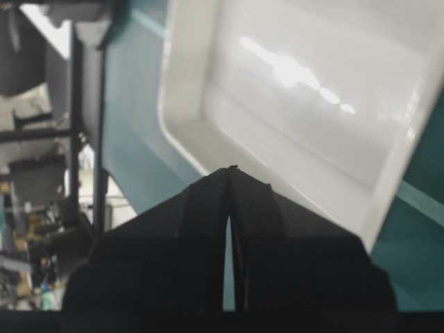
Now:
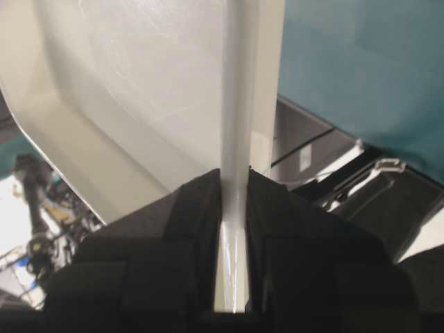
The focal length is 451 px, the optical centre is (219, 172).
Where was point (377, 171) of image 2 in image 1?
out of view
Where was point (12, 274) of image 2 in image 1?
out of view
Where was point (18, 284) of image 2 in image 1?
out of view
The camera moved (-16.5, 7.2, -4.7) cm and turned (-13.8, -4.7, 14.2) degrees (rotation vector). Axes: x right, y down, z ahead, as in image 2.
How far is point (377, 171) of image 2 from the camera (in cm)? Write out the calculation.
Same point in image 1: out of view, so can't triangulate
Depth by eye ≈ 61.1 cm
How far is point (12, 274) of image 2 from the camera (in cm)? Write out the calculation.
Same point in image 1: out of view, so can't triangulate
Depth by eye ≈ 361.8 cm
